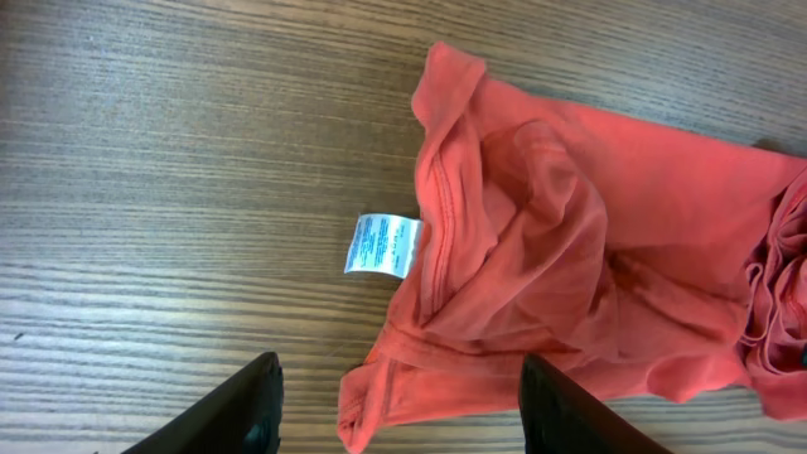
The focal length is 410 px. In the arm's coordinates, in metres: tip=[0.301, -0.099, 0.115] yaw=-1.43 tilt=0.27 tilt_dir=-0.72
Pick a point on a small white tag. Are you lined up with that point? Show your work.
Small white tag: pixel (387, 232)
Where the gripper would land: (352, 225)
Error right in the picture: about 0.019 m
Error up in the picture: about -0.005 m
Picture right, in the arm's axes = (cos(yaw), sin(yaw)) = (cos(-1.43), sin(-1.43)) = (0.140, -0.990)
Picture up, in the arm's axes = (-sin(yaw), cos(yaw)) = (0.990, 0.140)
Move = error right * picture right + error up * picture up = 0.019 * (0.140, -0.990) + (-0.005) * (0.990, 0.140) = (-0.002, -0.020) m
Goal = tip + move = (0.301, -0.099) + (-0.002, -0.020) = (0.299, -0.119) m
Length of the move = sqrt((-0.002)^2 + (-0.020)^2) = 0.02010 m
Lined up (within 0.02 m)? 0.02010 >= 0.02, so no
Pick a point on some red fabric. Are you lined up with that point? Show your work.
Red fabric: pixel (621, 201)
Where the gripper would land: (352, 225)
Error right in the picture: about 0.156 m
Error up in the picture: about 0.009 m
Picture right, in the arm's axes = (cos(yaw), sin(yaw)) = (cos(-1.43), sin(-1.43)) = (0.140, -0.990)
Picture up, in the arm's axes = (-sin(yaw), cos(yaw)) = (0.990, 0.140)
Move = error right * picture right + error up * picture up = 0.156 * (0.140, -0.990) + 0.009 * (0.990, 0.140) = (0.031, -0.153) m
Goal = tip + move = (0.301, -0.099) + (0.031, -0.153) = (0.332, -0.252) m
Length of the move = sqrt(0.031^2 + (-0.153)^2) = 0.156 m
Lined up (within 0.02 m)? 0.156 >= 0.02, so no
